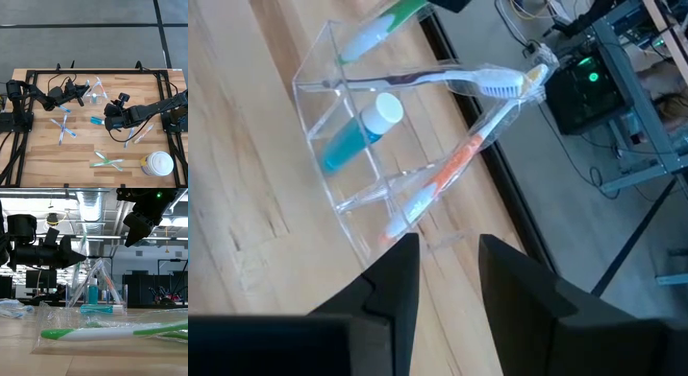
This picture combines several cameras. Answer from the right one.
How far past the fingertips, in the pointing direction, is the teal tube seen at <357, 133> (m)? Approx. 0.147m.
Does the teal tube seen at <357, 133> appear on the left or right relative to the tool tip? The answer is left.
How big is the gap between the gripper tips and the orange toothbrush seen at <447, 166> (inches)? Something like 6.1in.
